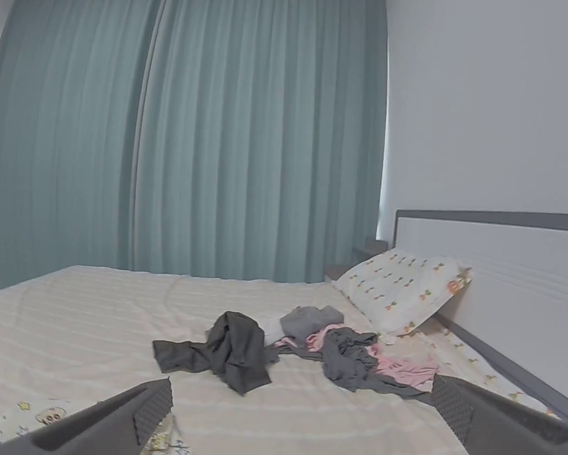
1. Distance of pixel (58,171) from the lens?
Looks like 1.71 m.
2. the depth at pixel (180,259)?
About 1.81 m from the camera.
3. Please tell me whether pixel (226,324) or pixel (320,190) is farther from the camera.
Pixel (320,190) is more distant.
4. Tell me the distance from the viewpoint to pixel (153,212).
1.78 m or so.
